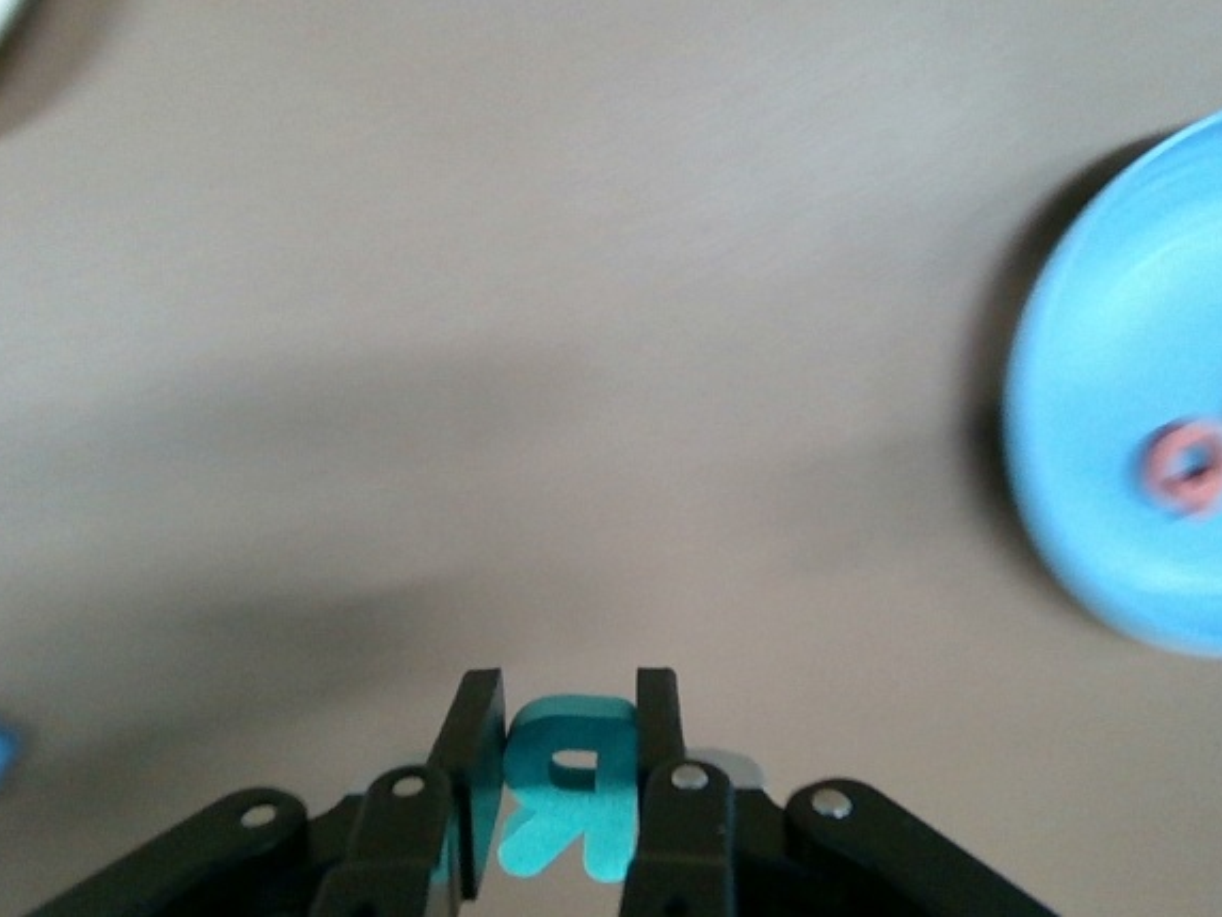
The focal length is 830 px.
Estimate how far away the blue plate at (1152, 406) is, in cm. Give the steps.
True size ~ 17.4 cm
Edge pixels: (1152, 150), (1152, 640)
Size in pixels = 640 - 150 = 490 px
Distance from the camera = focal length * true size / size in pixels = 830 * 17.4 / 490 = 29.5 cm
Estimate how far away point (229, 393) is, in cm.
28.3
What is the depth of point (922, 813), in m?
0.329
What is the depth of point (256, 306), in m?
0.279
